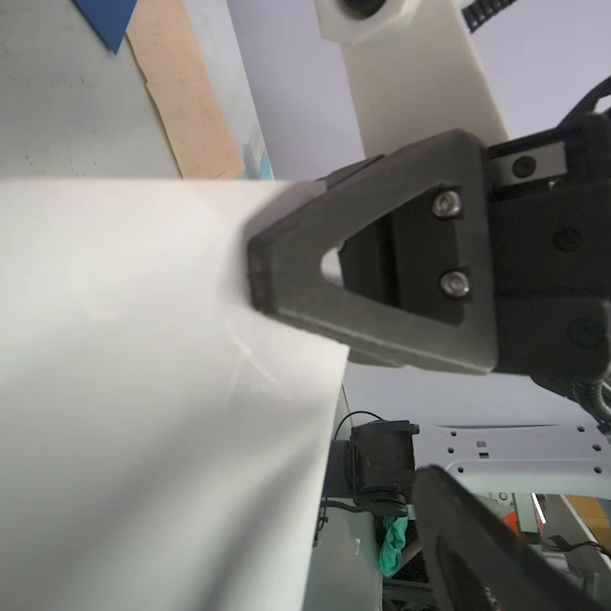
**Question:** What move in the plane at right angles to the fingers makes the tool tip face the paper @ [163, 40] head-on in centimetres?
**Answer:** 8.3 centimetres left, 11.7 centimetres up

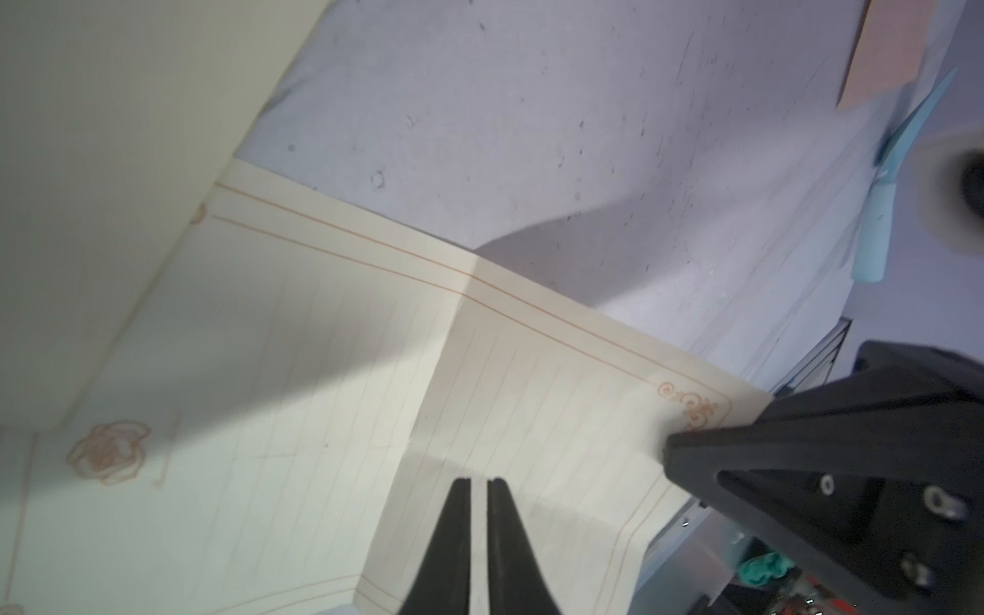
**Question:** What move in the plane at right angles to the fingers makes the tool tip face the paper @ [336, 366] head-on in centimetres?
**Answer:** 4.6 centimetres left, 2.3 centimetres up

